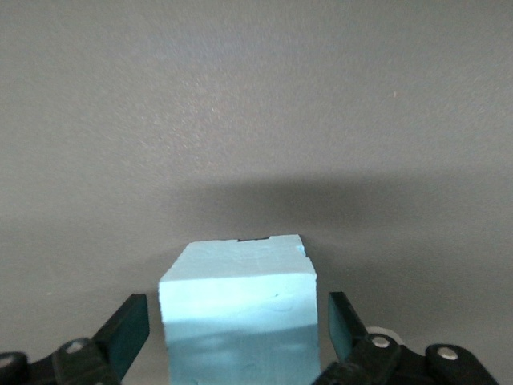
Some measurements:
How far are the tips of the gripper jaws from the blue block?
That's about 5.4 centimeters.

